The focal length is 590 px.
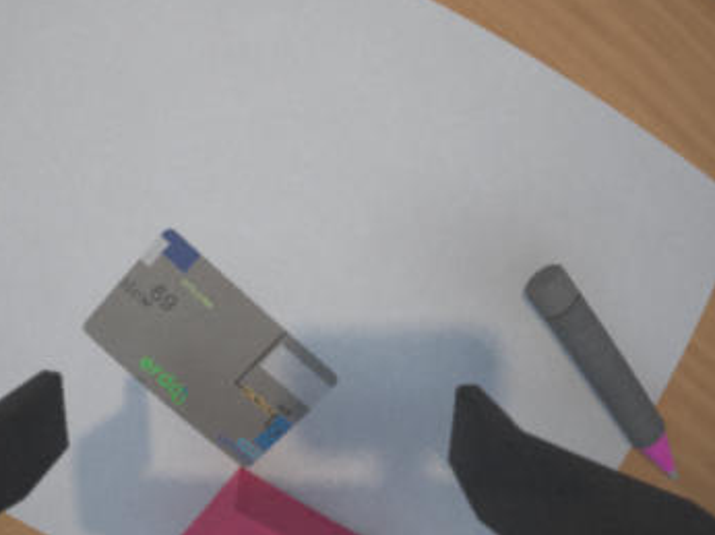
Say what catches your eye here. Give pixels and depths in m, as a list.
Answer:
- card (207, 350): 0.212 m
- marker (600, 362): 0.215 m

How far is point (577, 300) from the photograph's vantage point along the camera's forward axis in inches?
8.28

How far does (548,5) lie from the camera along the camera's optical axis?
0.679 feet

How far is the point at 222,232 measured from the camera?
0.206 meters

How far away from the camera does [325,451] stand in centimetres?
22.6

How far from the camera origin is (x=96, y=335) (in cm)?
20.6

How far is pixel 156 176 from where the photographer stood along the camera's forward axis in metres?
0.200

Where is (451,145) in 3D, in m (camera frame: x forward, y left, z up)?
(0.211, -0.035, 0.044)

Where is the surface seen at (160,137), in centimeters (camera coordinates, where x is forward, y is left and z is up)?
(19.8, 7.0, 4.6)

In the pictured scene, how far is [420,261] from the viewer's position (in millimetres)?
217

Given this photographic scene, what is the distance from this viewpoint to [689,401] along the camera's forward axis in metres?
0.246
